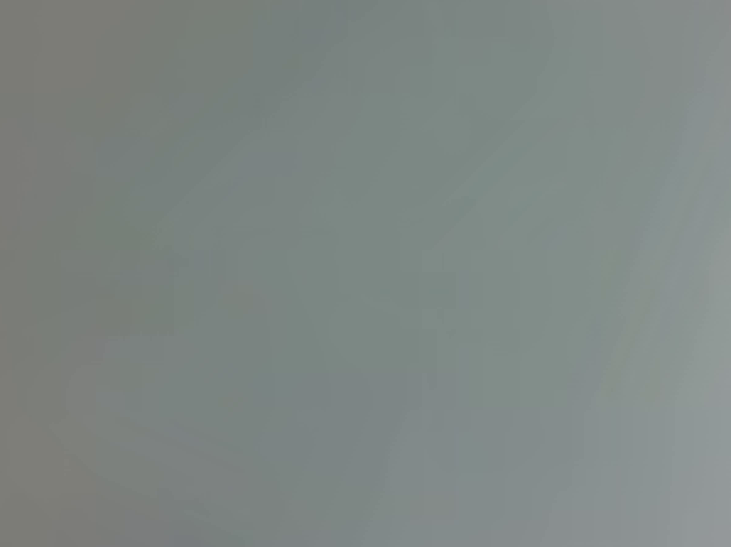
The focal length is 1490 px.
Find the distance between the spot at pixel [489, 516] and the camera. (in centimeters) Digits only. 35.0
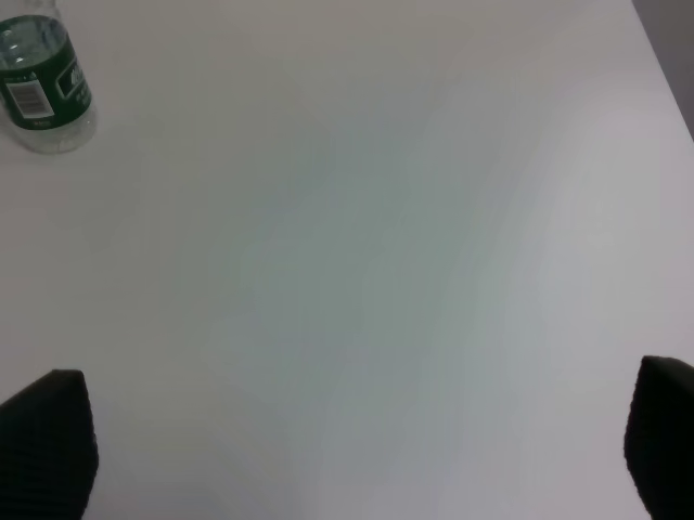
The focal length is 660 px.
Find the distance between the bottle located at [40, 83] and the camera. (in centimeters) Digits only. 37.4
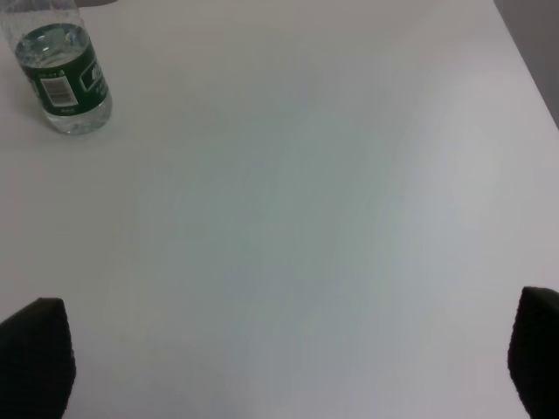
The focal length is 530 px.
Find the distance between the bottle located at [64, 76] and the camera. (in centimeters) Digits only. 43.3
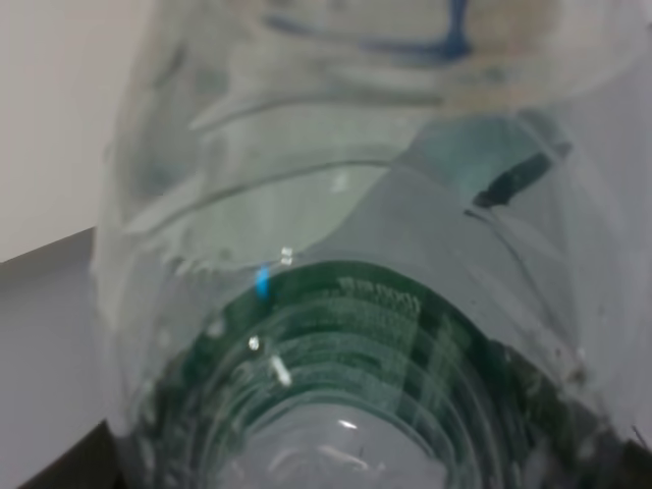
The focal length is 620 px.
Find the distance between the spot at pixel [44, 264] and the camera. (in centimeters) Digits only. 40.8
